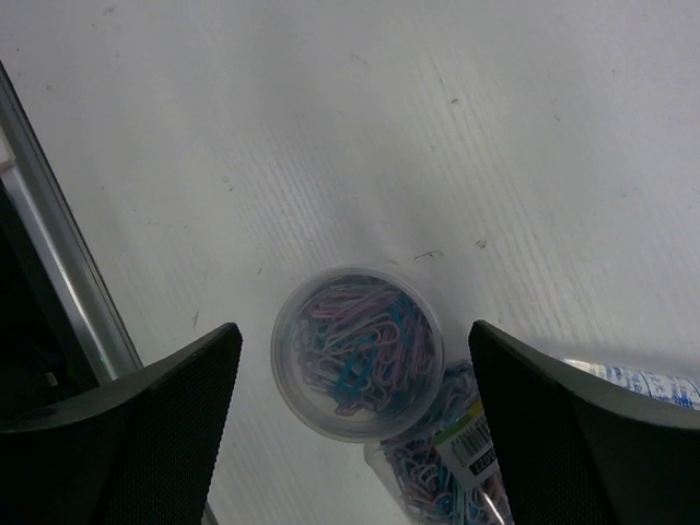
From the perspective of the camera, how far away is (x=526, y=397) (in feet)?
0.335

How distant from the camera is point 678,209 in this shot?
169 mm

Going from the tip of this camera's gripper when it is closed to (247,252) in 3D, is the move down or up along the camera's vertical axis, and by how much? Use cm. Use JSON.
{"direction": "up", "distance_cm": 2.6}

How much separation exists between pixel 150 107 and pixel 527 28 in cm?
16.7

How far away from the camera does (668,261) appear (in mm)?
171

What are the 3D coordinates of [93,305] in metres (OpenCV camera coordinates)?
(-0.128, 0.018, 0.205)

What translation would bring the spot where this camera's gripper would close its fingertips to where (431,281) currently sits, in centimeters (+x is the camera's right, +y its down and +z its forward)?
(3.3, -1.3, 3.6)

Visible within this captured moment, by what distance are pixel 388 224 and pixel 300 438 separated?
10.7 cm

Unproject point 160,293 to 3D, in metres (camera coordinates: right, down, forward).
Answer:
(-0.094, 0.012, 0.203)

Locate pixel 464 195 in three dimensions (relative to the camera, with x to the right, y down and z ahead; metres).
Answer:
(0.044, -0.031, 0.180)

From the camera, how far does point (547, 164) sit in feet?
0.572

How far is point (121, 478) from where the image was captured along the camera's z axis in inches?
2.99

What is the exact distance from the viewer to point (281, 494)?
0.203 metres

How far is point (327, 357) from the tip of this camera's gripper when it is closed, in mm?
17

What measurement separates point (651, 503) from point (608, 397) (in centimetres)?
2.3

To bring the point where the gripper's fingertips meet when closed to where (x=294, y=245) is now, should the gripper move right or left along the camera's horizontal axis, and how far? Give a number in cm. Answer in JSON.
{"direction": "left", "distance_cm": 2.7}

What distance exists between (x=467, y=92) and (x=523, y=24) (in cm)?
3.4

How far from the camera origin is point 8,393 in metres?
0.186

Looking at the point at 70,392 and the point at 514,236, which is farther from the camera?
the point at 70,392

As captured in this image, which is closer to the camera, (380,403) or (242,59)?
(380,403)

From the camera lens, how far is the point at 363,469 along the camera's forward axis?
0.645 ft

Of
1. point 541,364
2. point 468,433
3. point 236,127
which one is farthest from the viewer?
point 236,127

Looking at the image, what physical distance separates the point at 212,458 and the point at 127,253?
0.124 meters

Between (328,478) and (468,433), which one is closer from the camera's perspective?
(468,433)

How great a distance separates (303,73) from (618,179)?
0.138 m

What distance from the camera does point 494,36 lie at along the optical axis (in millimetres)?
173

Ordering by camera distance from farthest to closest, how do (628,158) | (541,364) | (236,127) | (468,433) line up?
(236,127) → (628,158) → (468,433) → (541,364)
